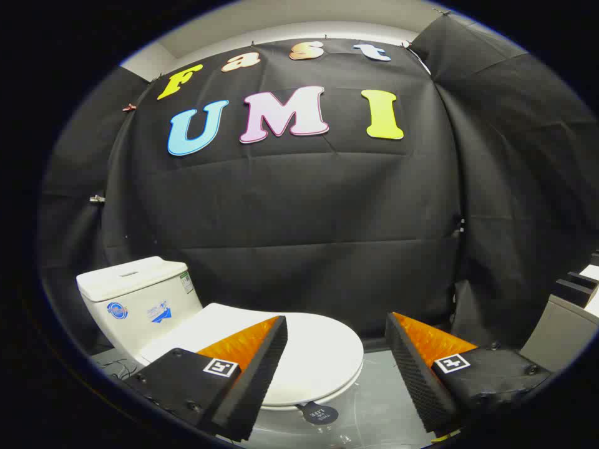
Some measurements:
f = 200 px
For this image, determine the depth of the point at 314,158. (Unit: mm) Answer in JSON.
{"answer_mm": 718}
Camera-to-point at 349,118 range in mm? Answer in JSON.
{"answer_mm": 705}
At what distance from the camera does the point at 399,310 appear in mm? Answer in JSON.
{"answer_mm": 705}
Work out how far the point at 294,161 is from the camera's viewpoint. (Unit: mm) Answer in JSON.
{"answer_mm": 723}
Is the point at 215,216 less than 1000 millimeters away from where the picture was taken? Answer in JSON.
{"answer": true}
Is the point at 467,146 at less than 400 millimeters from the camera? Answer in JSON.
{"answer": false}
camera to the point at 472,146 distance pls
(Unit: mm) Answer in JSON.
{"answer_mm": 570}
